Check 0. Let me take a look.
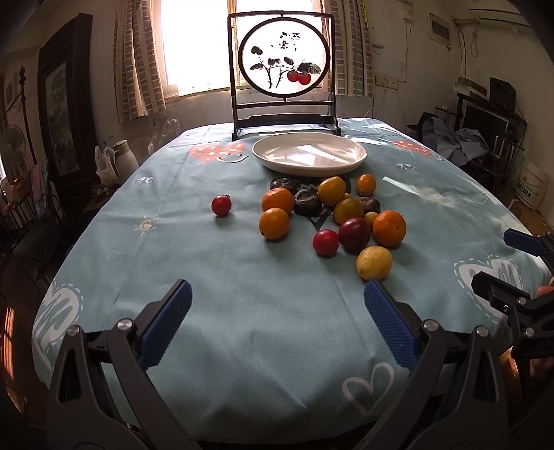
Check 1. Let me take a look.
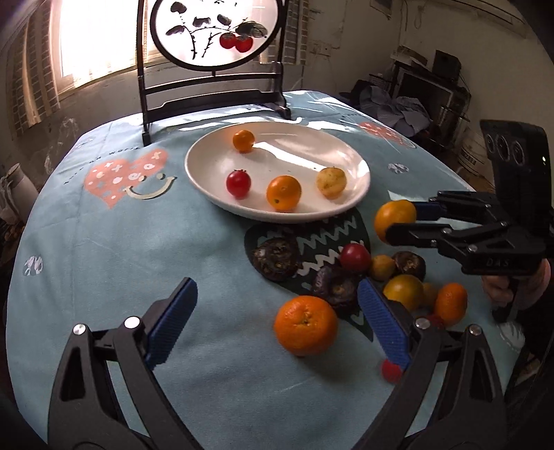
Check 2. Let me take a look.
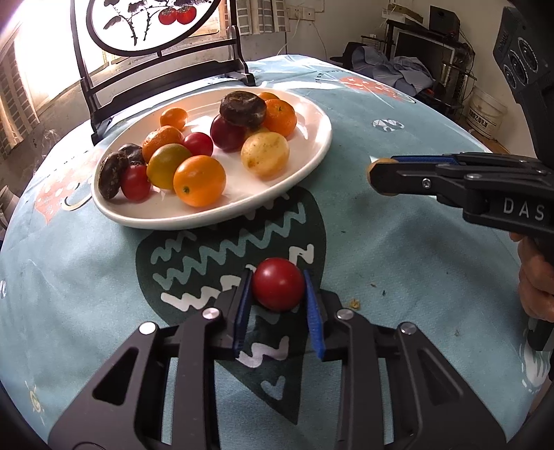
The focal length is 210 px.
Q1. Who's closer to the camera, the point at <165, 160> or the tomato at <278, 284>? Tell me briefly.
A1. The tomato at <278, 284> is nearer the lens.

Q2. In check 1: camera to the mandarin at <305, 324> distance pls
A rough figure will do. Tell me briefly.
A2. About 126 millimetres from the camera.

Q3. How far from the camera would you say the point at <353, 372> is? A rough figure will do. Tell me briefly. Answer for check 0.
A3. 121 millimetres from the camera.

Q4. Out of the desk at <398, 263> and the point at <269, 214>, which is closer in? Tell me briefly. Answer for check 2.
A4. The desk at <398, 263> is closer to the camera.

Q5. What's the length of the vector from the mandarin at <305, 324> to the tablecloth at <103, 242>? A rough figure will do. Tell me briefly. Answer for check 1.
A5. My estimate is 225 millimetres.

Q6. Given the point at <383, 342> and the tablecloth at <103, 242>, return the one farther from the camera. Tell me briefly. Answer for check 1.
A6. The farther one is the tablecloth at <103, 242>.

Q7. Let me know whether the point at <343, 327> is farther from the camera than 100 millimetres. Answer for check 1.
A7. Yes.

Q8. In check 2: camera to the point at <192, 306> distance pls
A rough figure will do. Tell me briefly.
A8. The depth is 117 millimetres.

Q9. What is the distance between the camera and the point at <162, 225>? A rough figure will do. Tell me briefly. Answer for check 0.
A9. 296 millimetres.

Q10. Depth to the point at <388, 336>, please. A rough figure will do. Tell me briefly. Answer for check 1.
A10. 73 millimetres or so.

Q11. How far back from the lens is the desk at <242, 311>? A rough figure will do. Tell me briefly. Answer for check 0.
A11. Its depth is about 182 millimetres.

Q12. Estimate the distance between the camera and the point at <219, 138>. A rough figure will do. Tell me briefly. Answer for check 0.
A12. It's 656 millimetres away.

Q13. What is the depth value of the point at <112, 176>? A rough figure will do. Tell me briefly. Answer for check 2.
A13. That's 132 millimetres.

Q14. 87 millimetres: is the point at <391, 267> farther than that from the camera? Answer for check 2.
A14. Yes.

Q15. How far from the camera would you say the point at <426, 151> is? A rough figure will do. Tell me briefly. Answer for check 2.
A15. Roughly 206 millimetres from the viewpoint.

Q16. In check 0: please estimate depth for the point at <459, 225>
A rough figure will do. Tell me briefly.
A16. Around 250 millimetres.

